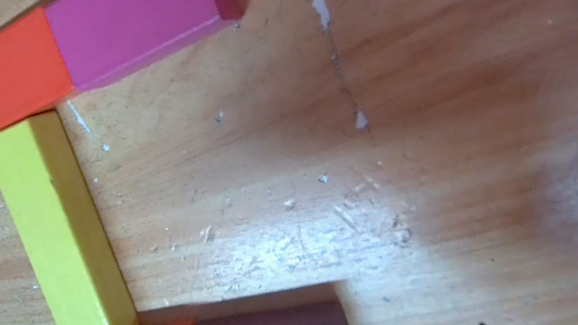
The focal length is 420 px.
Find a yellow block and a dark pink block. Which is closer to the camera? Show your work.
Yellow block: at (35, 166), depth ≈ 15.9 cm
Dark pink block: at (156, 1), depth ≈ 12.5 cm
Depths: 12.5 < 15.9
Closer: dark pink block
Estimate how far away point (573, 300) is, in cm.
11.5
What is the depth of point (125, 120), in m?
0.157
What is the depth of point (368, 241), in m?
0.133
